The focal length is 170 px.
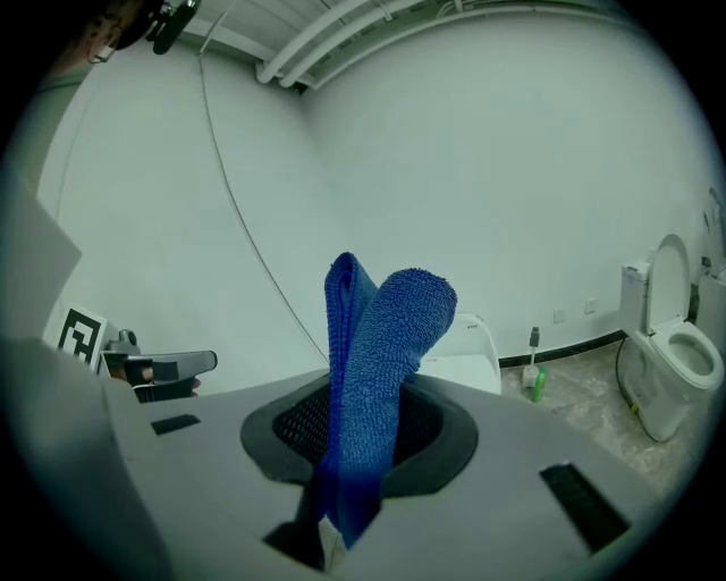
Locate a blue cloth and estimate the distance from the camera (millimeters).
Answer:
(380, 340), 80 millimeters

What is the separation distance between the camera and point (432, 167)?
35.03 inches

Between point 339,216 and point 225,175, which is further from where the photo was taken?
point 339,216

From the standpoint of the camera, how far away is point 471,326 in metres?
0.762

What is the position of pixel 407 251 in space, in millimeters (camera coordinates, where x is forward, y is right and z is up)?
(1121, 306, 243)

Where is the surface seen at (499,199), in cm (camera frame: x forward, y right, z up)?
(76.7, 79.0, 50.8)

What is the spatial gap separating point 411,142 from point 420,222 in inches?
21.48

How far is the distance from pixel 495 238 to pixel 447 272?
1.177 ft

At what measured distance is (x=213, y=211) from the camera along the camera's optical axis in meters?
0.528

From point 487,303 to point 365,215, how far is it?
1.025 meters

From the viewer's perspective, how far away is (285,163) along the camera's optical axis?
34.99 inches

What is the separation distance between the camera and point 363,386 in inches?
2.84

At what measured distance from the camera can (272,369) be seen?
61.6 cm

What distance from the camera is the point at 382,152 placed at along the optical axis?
39.02 inches

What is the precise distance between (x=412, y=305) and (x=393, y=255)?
1.131 m

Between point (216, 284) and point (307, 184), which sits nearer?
point (216, 284)

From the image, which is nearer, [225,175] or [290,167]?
[225,175]

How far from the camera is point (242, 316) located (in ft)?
1.876
